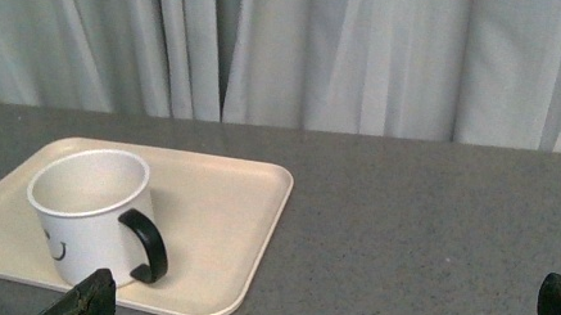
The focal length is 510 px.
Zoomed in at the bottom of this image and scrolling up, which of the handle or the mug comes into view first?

the handle

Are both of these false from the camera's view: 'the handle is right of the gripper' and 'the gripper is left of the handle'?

yes

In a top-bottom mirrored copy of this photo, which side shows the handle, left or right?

left

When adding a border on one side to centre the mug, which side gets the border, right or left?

left

